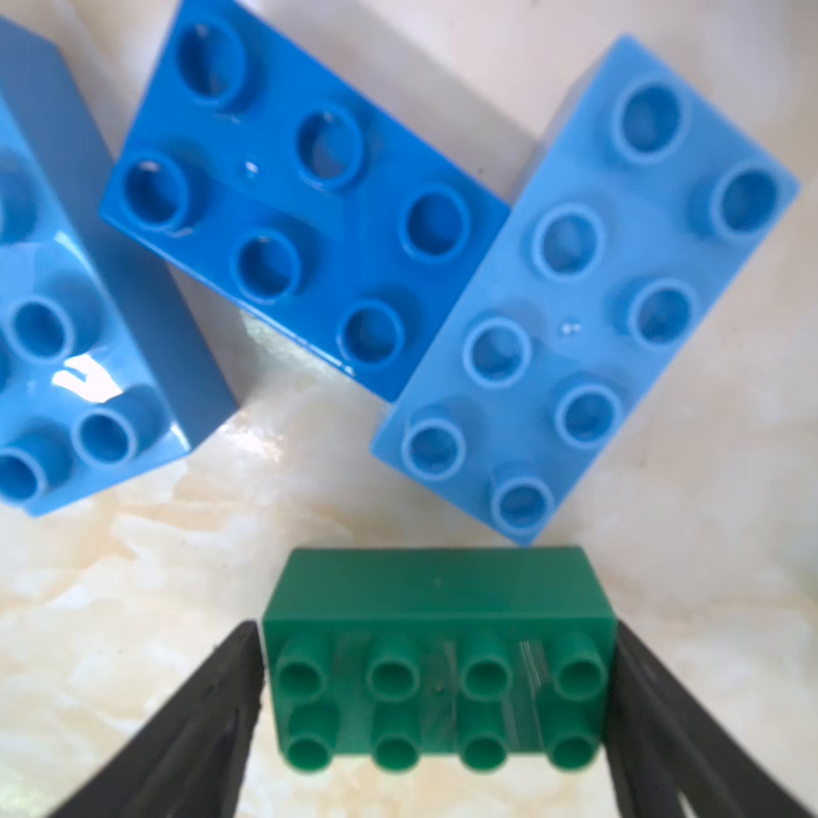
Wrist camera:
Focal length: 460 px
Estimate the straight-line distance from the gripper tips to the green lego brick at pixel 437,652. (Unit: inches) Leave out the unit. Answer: 0.7
